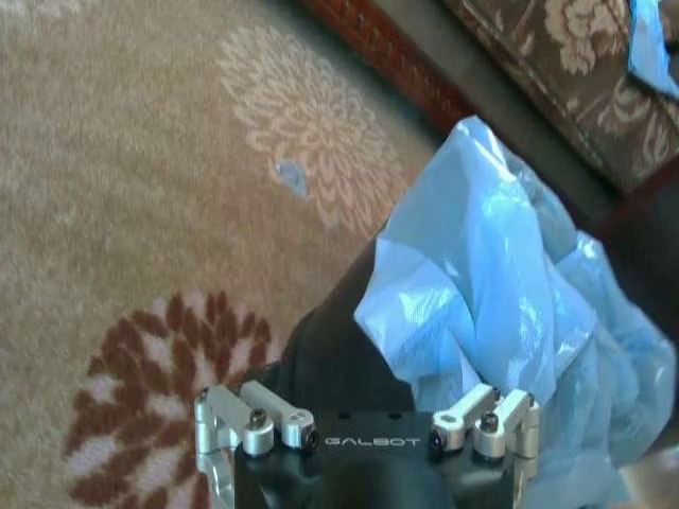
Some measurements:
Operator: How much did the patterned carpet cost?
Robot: The photo can't show what the carpet cost, so I can't tell.
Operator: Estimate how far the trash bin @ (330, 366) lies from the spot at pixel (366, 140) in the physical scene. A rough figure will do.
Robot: ~0.53 m.
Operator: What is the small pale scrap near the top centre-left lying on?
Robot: The patterned carpet
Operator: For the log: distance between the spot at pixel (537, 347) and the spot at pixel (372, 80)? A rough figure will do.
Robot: ~0.91 m.
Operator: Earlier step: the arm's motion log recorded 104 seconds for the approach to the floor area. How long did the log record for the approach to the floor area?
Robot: The log recorded 104 seconds for the approach.
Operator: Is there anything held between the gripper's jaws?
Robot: No object can be seen clearly held between the jaws.
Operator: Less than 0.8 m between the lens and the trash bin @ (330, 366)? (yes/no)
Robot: Yes.
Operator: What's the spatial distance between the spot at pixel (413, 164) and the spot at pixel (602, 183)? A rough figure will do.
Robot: ~0.65 m.
